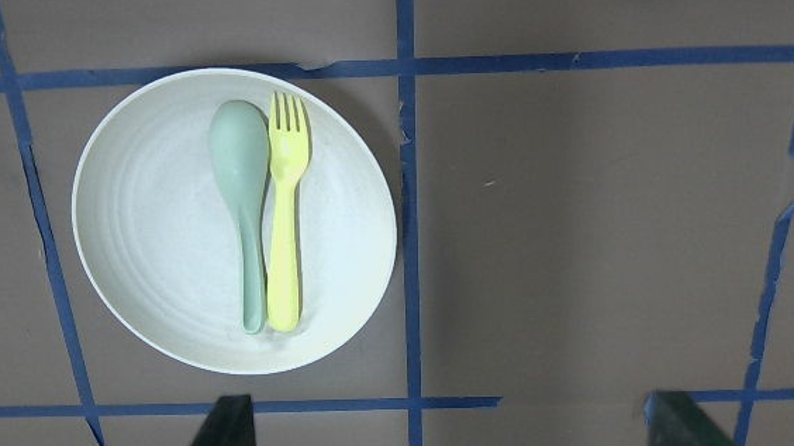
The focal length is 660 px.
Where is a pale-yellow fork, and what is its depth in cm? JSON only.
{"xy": [285, 221], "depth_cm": 41.4}
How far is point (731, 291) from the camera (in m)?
0.438
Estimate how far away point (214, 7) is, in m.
0.379
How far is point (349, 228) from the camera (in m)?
0.425
